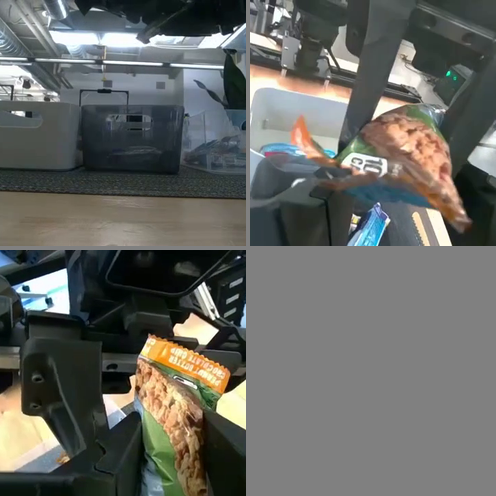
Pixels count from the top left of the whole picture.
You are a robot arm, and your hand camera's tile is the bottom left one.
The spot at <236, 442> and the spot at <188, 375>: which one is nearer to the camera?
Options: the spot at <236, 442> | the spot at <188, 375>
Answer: the spot at <236, 442>
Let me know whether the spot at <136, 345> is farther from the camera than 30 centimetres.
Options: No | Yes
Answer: No
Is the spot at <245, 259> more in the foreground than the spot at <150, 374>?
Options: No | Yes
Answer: No
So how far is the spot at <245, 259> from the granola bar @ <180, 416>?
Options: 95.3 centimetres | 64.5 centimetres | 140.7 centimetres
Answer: 64.5 centimetres
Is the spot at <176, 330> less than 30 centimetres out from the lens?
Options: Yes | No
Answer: No
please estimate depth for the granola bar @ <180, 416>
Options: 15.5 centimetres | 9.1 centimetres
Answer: 9.1 centimetres
